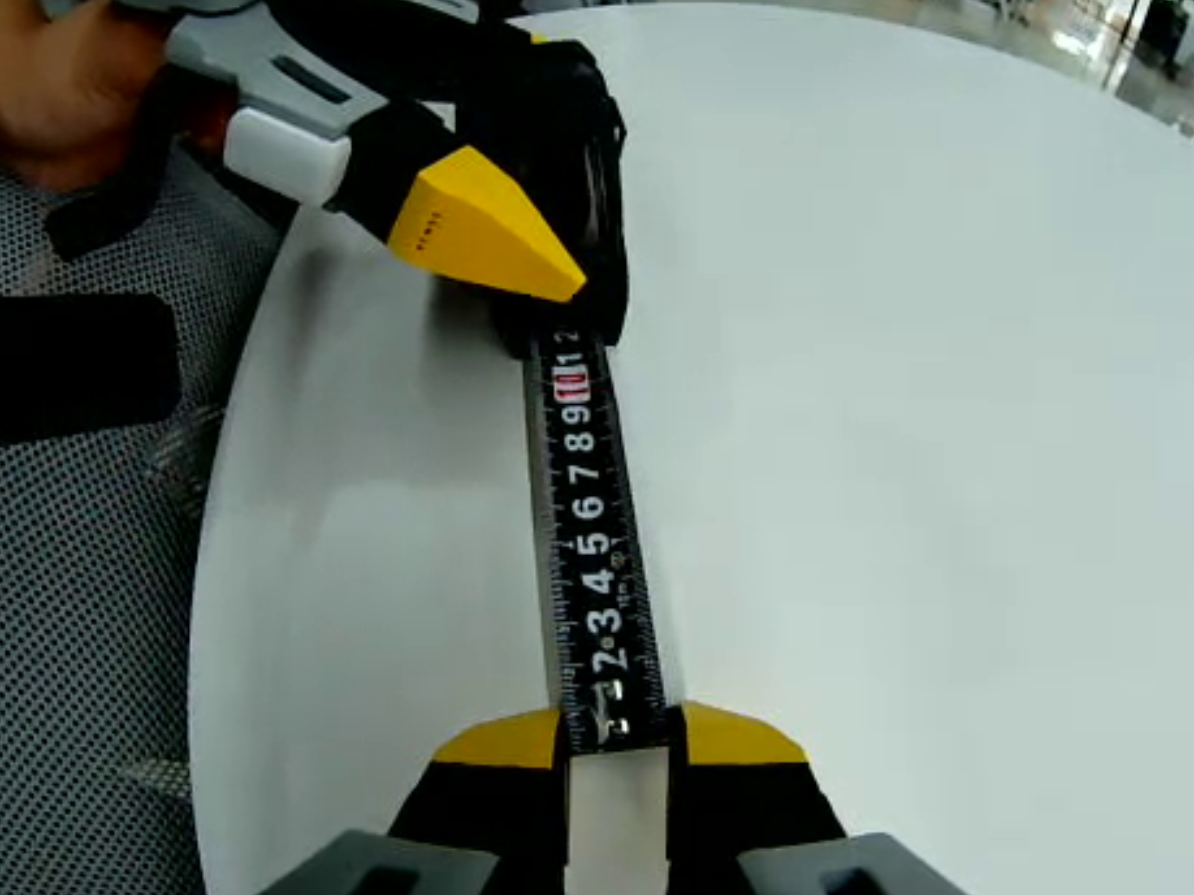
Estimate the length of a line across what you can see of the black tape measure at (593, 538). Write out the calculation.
Real size ≈ 2.2 cm
Endpoints: (542, 546), (635, 533)
Size in pixels = √((635 − 542)² + (546 − 533)²) = 94 px
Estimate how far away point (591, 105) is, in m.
0.14
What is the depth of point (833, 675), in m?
0.13
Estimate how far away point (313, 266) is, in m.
0.21
